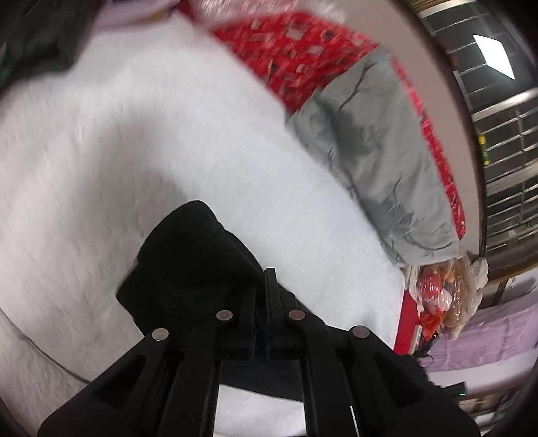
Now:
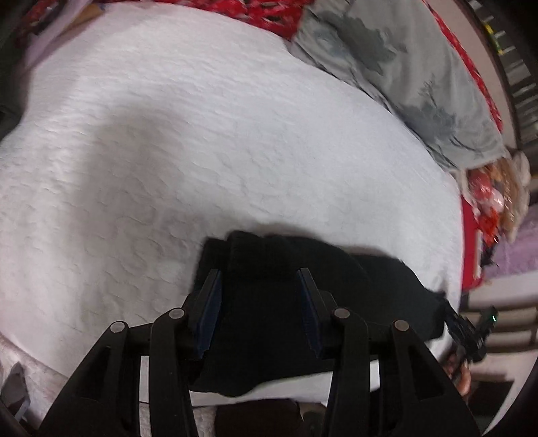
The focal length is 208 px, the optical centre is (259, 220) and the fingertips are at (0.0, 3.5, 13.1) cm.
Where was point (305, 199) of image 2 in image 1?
[246, 241]
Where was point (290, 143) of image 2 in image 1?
[250, 197]
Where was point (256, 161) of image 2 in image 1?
[217, 200]
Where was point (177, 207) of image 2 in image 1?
[150, 205]
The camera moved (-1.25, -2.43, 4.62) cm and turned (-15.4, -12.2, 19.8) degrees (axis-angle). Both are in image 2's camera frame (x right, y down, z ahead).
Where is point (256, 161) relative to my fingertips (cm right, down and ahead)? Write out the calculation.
Match in image 1: (217, 200)
Lens distortion: too large to triangulate
Depth ≈ 19.1 cm
Right of the camera = (x − centre x) × depth / focal length = (256 − 259) × 19.1 / 208 = -0.3 cm
Down from the camera = (y − centre y) × depth / focal length = (161 − 220) × 19.1 / 208 = -5.4 cm
From the fingertips = (right, down, depth) − fingertips = (-0.3, -5.4, 19.1) − (0.0, 3.5, 13.1) = (-0.3, -8.9, 6.0) cm
Is that point where the fingertips would close? no
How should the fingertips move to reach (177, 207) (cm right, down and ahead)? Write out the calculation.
Match in image 1: (150, 205)
Lens distortion: too large to triangulate
Depth ≈ 15.6 cm
Right of the camera ≈ -6.5 cm
Down from the camera ≈ -1.0 cm
From the fingertips = (right, down, depth) − fingertips = (-6.5, -1.0, 15.6) − (0.0, 3.5, 13.1) = (-6.5, -4.5, 2.5) cm
Is that point where the fingertips would close? no
